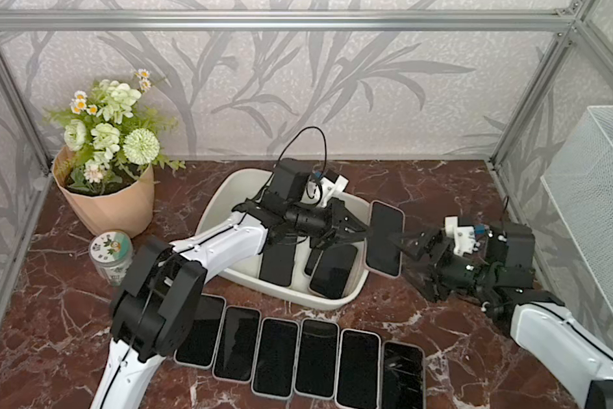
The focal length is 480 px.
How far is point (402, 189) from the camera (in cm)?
117.2
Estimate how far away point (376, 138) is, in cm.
123.2
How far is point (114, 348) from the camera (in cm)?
61.4
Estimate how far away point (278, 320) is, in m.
0.938
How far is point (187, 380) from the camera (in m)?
0.874
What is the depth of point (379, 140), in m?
1.237
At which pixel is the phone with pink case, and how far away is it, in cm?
(237, 343), 57.2 cm
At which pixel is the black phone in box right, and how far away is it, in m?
(331, 275), 1.163 m
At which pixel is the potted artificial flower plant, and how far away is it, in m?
(104, 171), 0.949 m
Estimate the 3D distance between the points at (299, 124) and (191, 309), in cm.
70.9
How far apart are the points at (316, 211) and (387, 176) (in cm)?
41.7
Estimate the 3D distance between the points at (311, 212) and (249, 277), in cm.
18.5
